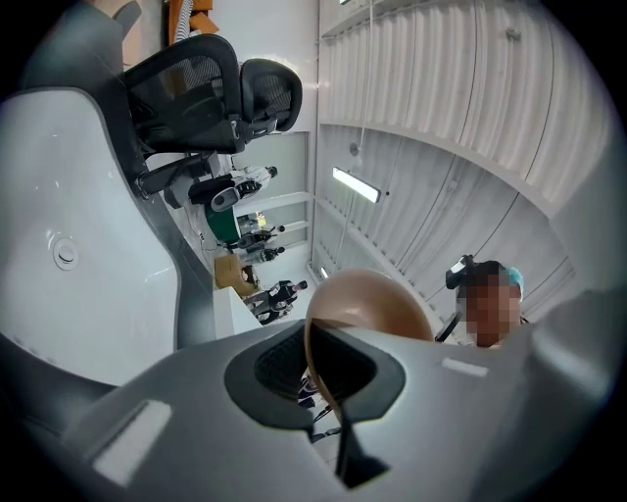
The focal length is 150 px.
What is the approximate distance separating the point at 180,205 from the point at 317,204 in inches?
159.22

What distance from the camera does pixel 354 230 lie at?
2.936 m

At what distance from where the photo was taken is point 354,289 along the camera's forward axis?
0.138 meters

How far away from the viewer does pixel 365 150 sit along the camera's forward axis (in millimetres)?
2051

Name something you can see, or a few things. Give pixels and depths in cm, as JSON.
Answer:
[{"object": "bowl", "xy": [378, 304], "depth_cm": 13.9}]

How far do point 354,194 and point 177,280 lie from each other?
2.925 m

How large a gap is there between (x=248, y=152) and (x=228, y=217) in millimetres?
1447

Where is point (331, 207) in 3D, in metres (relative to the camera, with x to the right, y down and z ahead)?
(0.548, -0.993, 3.585)

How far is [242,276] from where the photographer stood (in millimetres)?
2489

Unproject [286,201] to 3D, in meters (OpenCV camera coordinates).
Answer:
(-0.608, -1.213, 3.795)

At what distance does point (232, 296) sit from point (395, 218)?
2305 mm

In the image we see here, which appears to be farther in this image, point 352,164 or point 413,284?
point 352,164

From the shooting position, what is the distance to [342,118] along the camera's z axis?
2181 mm

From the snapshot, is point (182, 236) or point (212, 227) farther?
point (212, 227)

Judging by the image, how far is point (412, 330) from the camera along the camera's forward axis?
0.117 m

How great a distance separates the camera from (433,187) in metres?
1.320

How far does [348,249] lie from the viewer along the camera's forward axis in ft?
11.341

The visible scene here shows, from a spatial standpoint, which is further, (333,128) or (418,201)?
(333,128)
